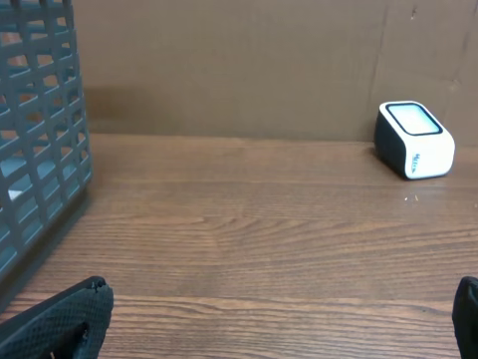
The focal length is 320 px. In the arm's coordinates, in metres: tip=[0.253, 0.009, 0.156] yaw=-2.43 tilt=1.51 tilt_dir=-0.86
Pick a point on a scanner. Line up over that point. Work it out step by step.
Scanner: pixel (415, 140)
Spot straight below the gripper: below the picture
Gap right in the picture ≈ 0.209 m
Gap up in the picture ≈ 0.383 m
Picture right, in the arm's axes = (cos(yaw), sin(yaw)) = (cos(-2.43), sin(-2.43)) = (-0.757, -0.653)
Picture up, in the arm's axes = (-sin(yaw), cos(yaw)) = (0.653, -0.757)
Move = gap right × picture right + gap up × picture up = 0.209 × (-0.757, -0.653) + 0.383 × (0.653, -0.757) = (0.092, -0.426) m
New position = tip + move = (0.253, 0.009) + (0.092, -0.426) = (0.345, -0.417) m
Length of the move = √(0.092² + (-0.426)²) = 0.436 m
Lined up already (within 0.02 m)? 0.436 ≥ 0.02, so no
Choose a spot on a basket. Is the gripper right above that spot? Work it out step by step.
Basket: pixel (18, 150)
Spot straight below the gripper: below the picture
Gap right in the picture ≈ -0.221 m
Gap up in the picture ≈ 0.184 m
Picture right, in the arm's axes = (cos(yaw), sin(yaw)) = (cos(-2.43), sin(-2.43)) = (-0.757, -0.653)
Picture up, in the arm's axes = (-sin(yaw), cos(yaw)) = (0.653, -0.757)
Move = gap right × picture right + gap up × picture up = -0.221 × (-0.757, -0.653) + 0.184 × (0.653, -0.757) = (0.287, 0.005) m
New position = tip + move = (0.253, 0.009) + (0.287, 0.005) = (0.540, 0.014) m
Length of the move = √(0.287² + 0.005²) = 0.287 m
Lined up (within 0.02 m)? 0.287 ≥ 0.02, so no
